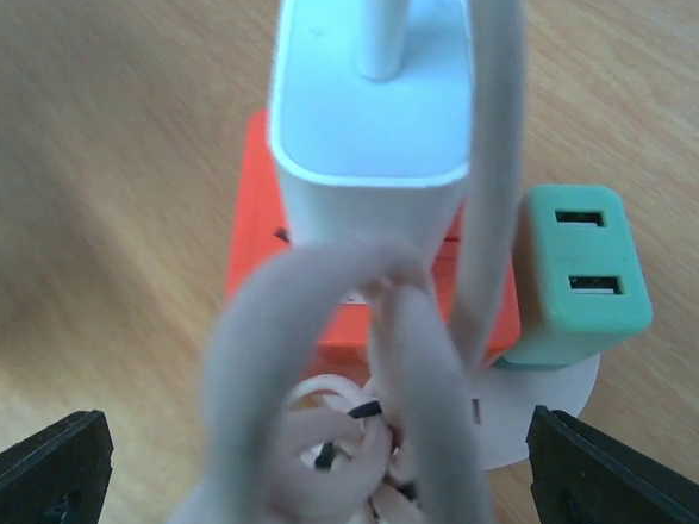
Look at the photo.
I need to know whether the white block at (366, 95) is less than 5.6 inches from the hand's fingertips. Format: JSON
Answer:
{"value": true}
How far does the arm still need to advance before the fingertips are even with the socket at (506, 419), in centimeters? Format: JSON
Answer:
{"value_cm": 4.6}
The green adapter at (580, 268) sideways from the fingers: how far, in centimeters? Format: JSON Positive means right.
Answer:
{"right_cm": 6.2}
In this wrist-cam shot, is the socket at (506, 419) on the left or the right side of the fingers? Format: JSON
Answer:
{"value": "right"}
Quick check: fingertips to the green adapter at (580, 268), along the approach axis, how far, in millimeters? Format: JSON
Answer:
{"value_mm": 29}
